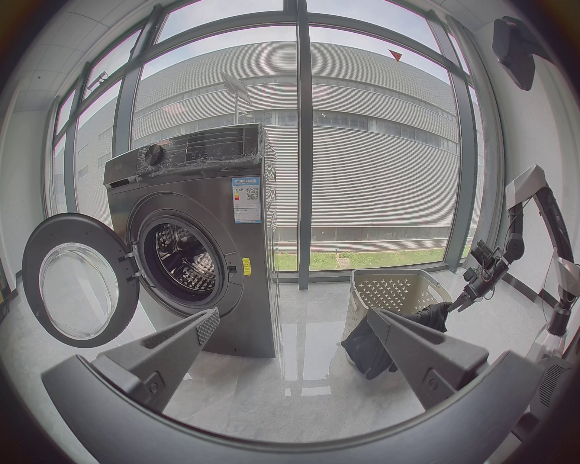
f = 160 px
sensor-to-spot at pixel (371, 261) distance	1167 millimeters
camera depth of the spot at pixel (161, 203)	363 millimeters
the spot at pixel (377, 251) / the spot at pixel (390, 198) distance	423 millimeters
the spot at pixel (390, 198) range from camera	1006 millimeters
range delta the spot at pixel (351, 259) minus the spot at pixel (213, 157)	835 millimeters
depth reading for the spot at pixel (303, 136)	767 millimeters
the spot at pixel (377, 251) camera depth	1140 millimeters
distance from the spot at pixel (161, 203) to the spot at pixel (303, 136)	737 millimeters
